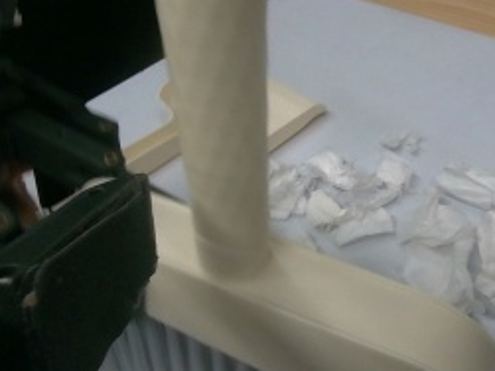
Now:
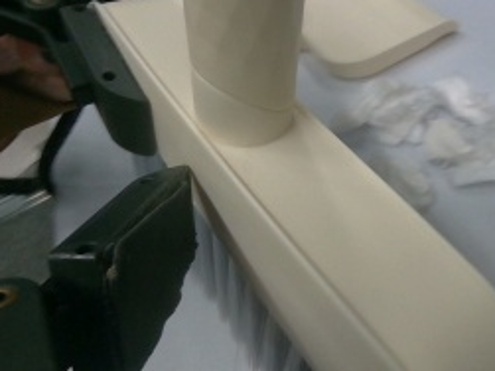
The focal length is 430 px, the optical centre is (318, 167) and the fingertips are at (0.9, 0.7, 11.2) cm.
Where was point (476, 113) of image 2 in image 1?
[346, 180]
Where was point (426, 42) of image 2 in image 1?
[301, 125]
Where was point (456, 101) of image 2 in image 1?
[329, 172]
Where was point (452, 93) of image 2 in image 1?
[325, 166]
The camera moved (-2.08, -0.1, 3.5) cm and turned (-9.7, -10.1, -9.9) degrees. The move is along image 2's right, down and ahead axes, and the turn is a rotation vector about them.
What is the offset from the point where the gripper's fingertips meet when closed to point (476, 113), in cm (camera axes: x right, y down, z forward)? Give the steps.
In image 1: (346, 180)
Lens distortion: small
With the camera's turn undone = (346, 180) rotated by (9.7, 10.1, 9.9) degrees = (428, 118)
Shift in x = 428 − 476 = -48 px
Pixels from centre = 428 − 318 = 110 px
Depth = (focal length × move right − pixels from centre × move ahead) / shift = (430 × (-2.08) − 110 × 3.5) / (-48) = (-894.4 − 385) / (-48) = -1279.4 / (-48) = 26.7 cm
Right of the camera = (x − centre x) × depth / focal length = (476 − 318) × 26.7 / 430 = 9.8 cm
Down from the camera = (y − centre y) × depth / focal length = (113 − 167) × 26.7 / 430 = -3.4 cm
Offset = (right, down, depth) − fingertips = (9.8, -3.4, 26.7) − (0.9, 0.7, 11.2) = (8.9, -4.1, 15.5) cm
Would closing now pinch that exact spot? no
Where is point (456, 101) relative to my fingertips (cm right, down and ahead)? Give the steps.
In image 1: (329, 172)
Lens distortion: small
With the camera's turn undone = (329, 172) rotated by (9.7, 10.1, 9.9) degrees = (412, 107)
Shift in x = 412 − 456 = -44 px
Pixels from centre = 412 − 318 = 94 px
Depth = (focal length × move right − pixels from centre × move ahead) / shift = (430 × (-2.08) − 94 × 3.5) / (-44) = (-894.4 − 329) / (-44) = -1223.4 / (-44) = 27.8 cm
Right of the camera = (x − centre x) × depth / focal length = (456 − 318) × 27.8 / 430 = 8.9 cm
Down from the camera = (y − centre y) × depth / focal length = (101 − 167) × 27.8 / 430 = -4.3 cm
Offset = (right, down, depth) − fingertips = (8.9, -4.3, 27.8) − (0.9, 0.7, 11.2) = (8.0, -5.0, 16.6) cm
Would closing now pinch that exact spot? no
